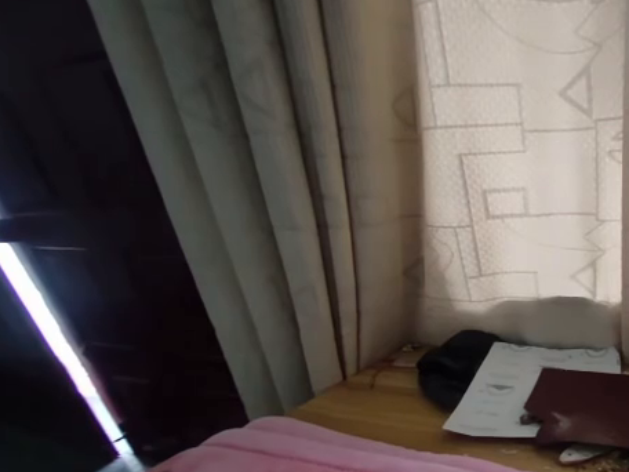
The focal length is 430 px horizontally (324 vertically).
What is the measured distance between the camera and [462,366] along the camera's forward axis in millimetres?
652

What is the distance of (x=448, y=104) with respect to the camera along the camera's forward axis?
609mm

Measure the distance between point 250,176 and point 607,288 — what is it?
0.569 m

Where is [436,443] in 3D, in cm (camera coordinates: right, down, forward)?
(12.2, 33.1, 49.3)

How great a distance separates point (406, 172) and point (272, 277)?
0.305m

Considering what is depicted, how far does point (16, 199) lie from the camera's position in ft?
4.879

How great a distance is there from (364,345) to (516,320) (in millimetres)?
272

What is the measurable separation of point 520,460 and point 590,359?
11.31 inches

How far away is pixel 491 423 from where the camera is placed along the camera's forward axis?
49.9 centimetres

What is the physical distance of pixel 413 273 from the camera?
0.820m

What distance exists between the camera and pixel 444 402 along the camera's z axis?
57.7cm

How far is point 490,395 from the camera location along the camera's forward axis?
1.854 feet

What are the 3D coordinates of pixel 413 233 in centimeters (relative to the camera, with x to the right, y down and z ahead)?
(15.5, -1.2, 79.4)

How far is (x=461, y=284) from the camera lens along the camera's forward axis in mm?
710

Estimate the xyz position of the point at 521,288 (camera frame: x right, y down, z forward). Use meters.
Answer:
(0.317, 0.106, 0.682)

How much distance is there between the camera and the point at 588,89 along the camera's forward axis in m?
0.549
